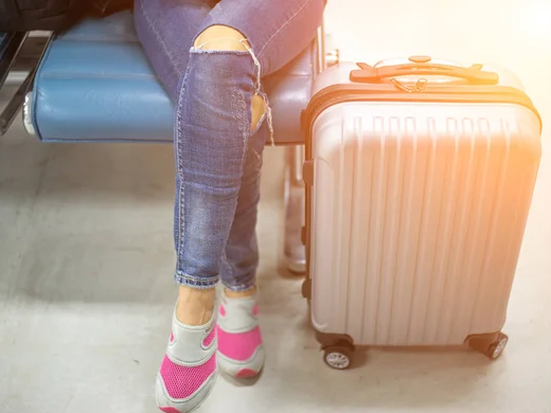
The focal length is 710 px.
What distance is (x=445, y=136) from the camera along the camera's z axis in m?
1.06

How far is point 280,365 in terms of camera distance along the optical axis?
1371mm

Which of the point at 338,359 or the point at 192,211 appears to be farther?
the point at 338,359

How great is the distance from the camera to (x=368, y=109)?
1.08 m

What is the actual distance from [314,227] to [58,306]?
61 cm

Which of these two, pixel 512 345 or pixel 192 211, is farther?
pixel 512 345

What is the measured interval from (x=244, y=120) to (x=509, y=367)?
720 millimetres

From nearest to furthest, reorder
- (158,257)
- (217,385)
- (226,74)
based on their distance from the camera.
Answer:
1. (226,74)
2. (217,385)
3. (158,257)

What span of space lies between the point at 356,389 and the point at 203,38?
0.69 meters

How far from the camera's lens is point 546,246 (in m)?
1.60

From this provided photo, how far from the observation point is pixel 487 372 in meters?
1.35

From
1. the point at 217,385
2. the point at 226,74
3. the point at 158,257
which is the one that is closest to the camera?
the point at 226,74

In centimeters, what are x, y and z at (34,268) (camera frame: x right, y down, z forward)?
(-53, 14, 156)

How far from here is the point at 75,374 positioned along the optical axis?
1.35 m

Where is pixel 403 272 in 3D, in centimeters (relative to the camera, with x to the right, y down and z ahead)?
(22, 11, 122)

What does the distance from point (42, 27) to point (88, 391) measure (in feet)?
2.35

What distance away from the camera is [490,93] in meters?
1.10

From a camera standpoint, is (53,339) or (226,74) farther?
(53,339)

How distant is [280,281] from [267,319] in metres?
0.11

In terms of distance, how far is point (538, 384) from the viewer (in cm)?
133

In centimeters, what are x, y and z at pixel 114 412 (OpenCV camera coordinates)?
(-29, 37, 128)

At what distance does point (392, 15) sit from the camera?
2.26m

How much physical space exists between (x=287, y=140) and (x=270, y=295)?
375 mm
